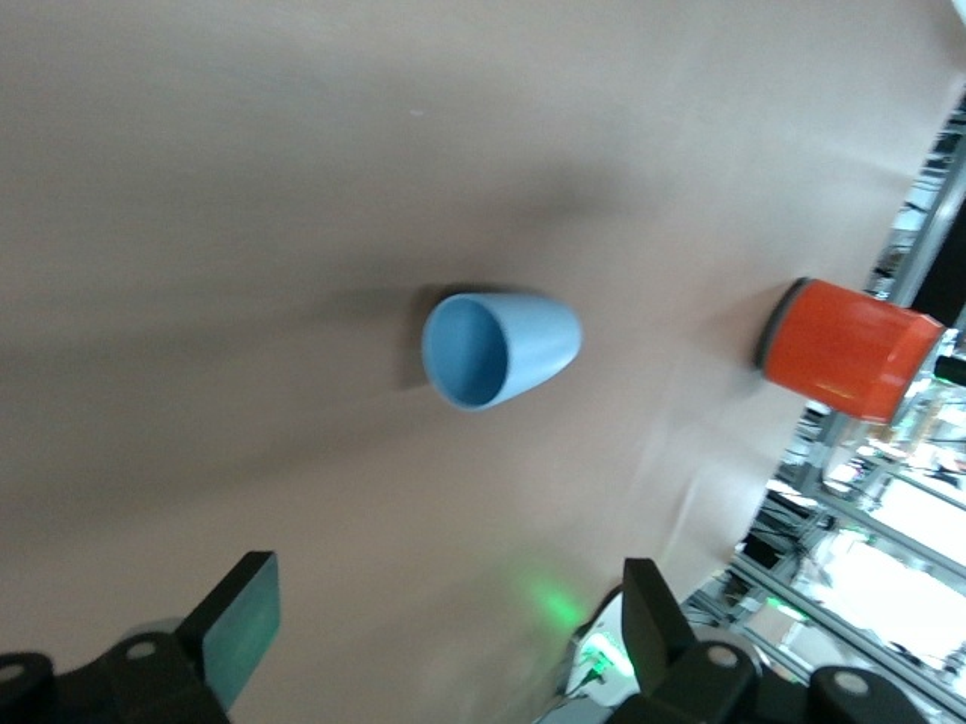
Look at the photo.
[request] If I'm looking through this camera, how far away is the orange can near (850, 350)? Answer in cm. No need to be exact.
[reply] 83 centimetres
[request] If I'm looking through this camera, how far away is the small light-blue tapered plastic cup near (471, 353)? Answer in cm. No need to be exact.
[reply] 42 centimetres
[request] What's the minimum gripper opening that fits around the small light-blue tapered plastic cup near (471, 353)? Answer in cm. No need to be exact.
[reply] 7 centimetres
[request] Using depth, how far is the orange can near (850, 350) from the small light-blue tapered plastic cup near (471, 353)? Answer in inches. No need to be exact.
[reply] 26 inches
